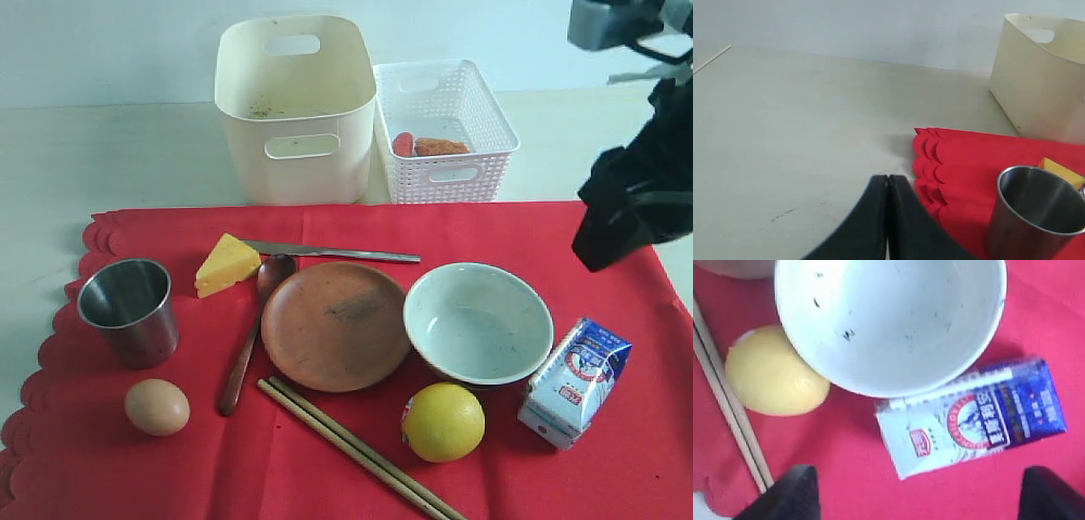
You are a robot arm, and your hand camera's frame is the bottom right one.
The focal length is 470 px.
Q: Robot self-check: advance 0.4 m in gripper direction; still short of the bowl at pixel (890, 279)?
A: No
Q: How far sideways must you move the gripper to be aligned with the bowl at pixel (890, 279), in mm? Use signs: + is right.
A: -17
